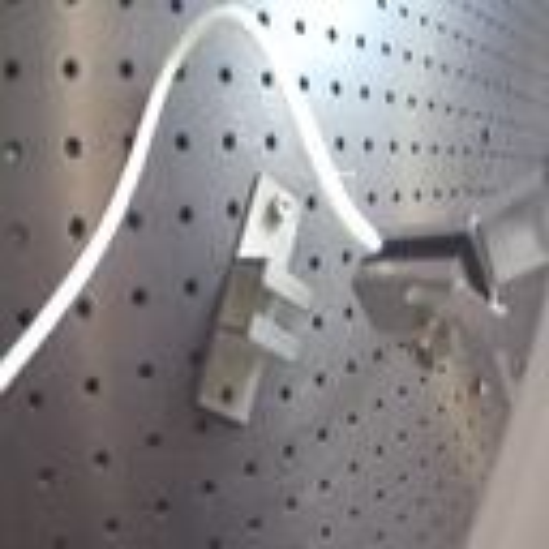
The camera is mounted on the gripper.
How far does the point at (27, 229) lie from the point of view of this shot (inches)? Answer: roughly 6 in
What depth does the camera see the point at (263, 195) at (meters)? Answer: roughly 0.22 m
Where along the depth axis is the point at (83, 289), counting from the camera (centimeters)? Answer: roughly 17 cm
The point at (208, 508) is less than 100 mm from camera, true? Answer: no
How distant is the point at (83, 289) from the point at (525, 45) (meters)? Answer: roughly 0.48 m
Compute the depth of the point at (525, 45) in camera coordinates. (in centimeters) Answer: roughly 43 cm
